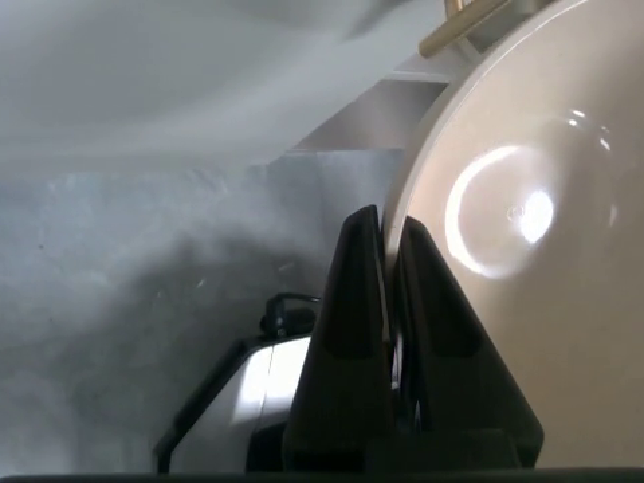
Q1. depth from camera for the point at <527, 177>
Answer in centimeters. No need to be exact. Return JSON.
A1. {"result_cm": 17}

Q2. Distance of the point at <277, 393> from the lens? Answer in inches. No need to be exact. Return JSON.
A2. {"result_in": 21}

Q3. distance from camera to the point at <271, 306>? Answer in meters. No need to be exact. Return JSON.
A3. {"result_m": 0.56}

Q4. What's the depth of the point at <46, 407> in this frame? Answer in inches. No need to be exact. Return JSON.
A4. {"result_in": 25}

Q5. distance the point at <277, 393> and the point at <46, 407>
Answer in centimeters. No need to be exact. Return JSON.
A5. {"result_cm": 36}

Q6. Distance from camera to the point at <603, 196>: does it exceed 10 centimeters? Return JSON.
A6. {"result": true}

